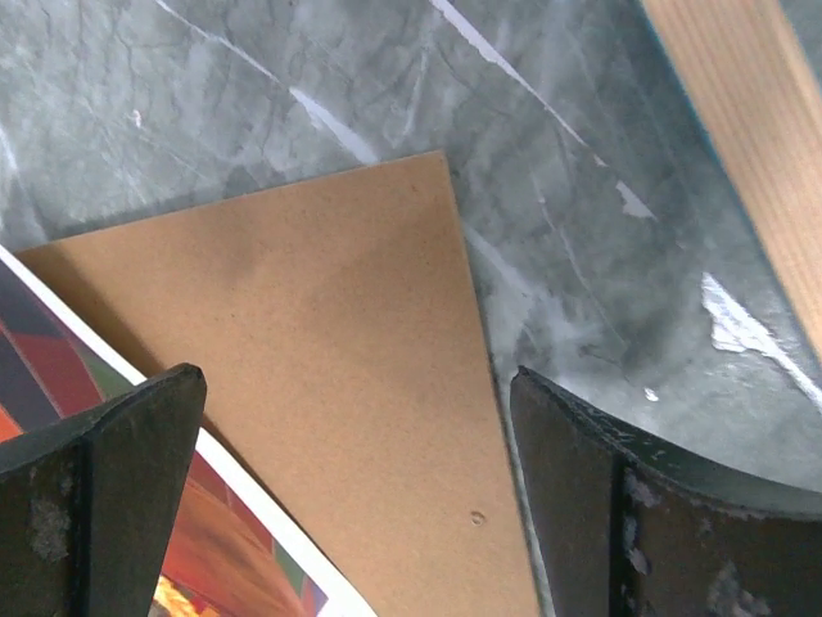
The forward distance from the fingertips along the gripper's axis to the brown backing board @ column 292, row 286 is 0.03 meters.
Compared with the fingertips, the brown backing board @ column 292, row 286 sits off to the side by 0.02 meters to the left.
